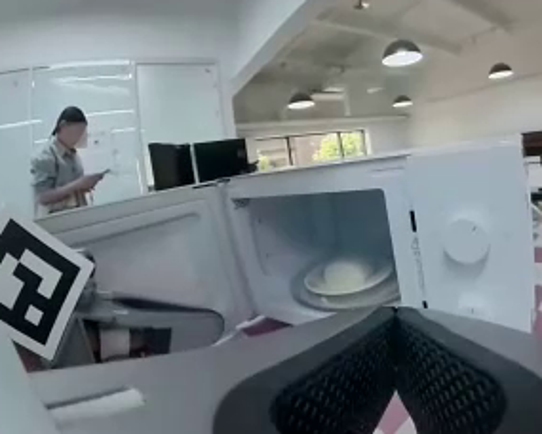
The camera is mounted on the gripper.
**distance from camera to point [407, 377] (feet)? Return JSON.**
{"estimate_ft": 0.3}

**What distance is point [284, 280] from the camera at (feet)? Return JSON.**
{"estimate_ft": 1.8}

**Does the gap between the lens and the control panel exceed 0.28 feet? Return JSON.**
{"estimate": true}

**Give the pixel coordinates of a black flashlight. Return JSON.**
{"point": null}

